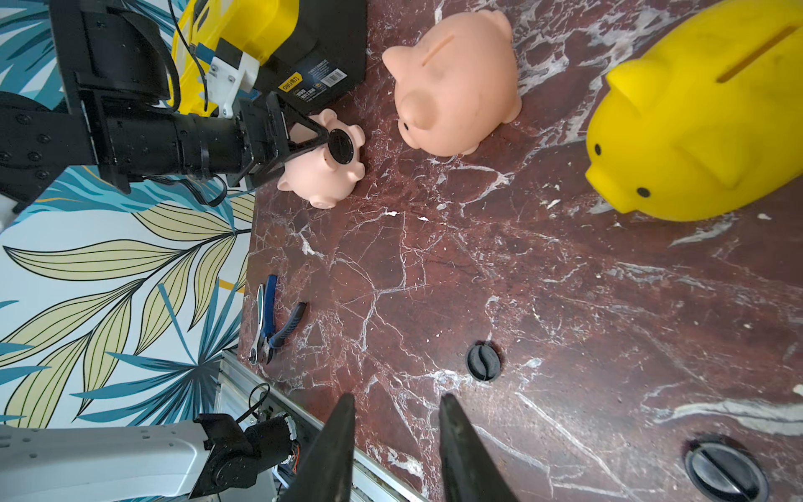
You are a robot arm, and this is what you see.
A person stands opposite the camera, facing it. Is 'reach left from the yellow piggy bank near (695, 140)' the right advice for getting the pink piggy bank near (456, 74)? no
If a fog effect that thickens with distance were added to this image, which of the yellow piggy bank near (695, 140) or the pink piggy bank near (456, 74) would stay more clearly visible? the yellow piggy bank
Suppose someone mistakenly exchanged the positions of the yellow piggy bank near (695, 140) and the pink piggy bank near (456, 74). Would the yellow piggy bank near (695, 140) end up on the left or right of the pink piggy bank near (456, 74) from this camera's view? left
